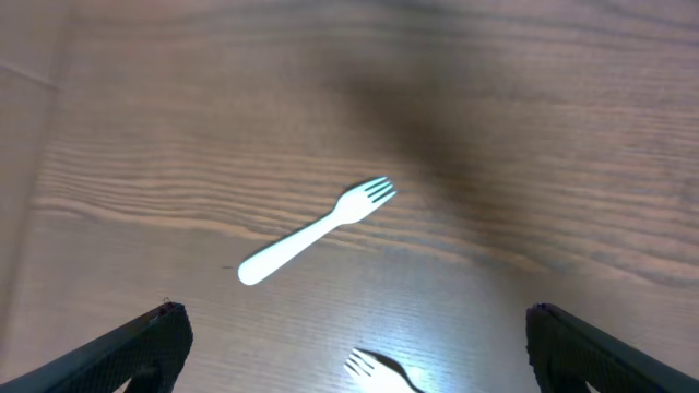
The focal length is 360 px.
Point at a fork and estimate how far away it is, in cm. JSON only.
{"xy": [363, 200], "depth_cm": 31.5}
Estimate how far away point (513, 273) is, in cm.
29.1
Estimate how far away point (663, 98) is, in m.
0.291
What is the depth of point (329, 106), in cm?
33.5
